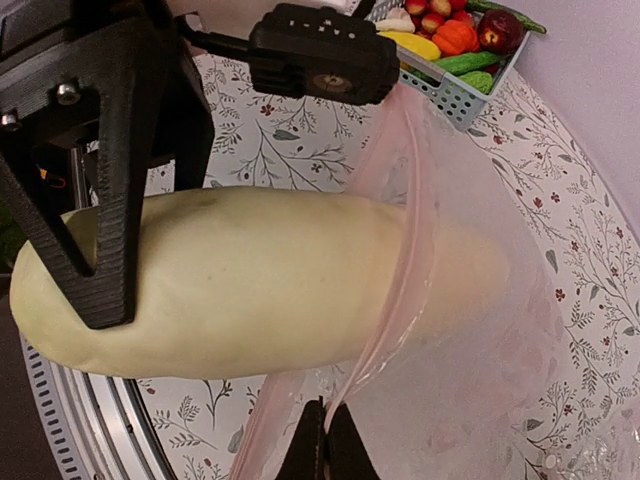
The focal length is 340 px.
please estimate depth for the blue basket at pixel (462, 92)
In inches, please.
I'd say 14.4 inches.
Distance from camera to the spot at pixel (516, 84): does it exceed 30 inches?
Nope.
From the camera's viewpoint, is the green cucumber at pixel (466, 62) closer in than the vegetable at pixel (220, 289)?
Nope.
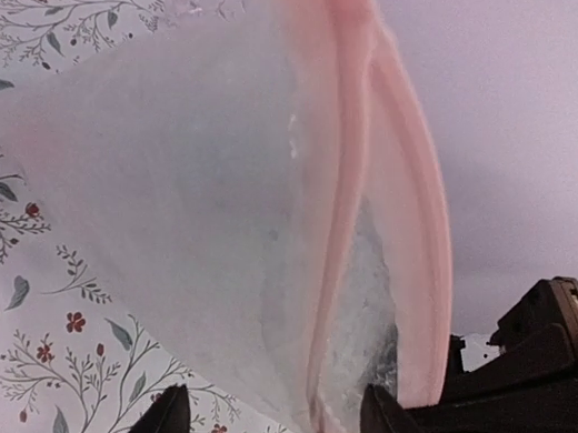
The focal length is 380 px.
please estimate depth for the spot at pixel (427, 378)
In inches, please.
I'd say 4.2 inches.
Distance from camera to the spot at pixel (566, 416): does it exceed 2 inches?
Yep.
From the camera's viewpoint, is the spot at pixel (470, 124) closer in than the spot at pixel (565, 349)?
Nope.
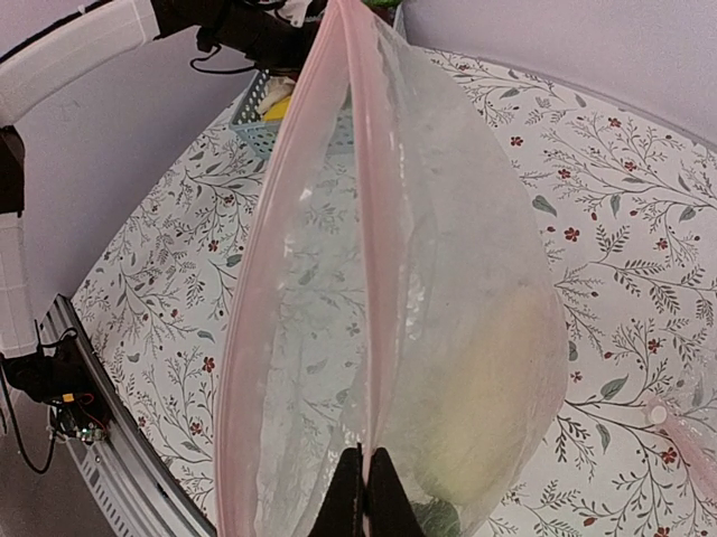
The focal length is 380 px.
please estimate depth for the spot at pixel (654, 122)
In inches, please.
I'd say 15.0 inches.
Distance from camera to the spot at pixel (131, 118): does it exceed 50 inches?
Nope.
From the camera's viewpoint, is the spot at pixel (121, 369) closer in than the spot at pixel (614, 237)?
Nope.
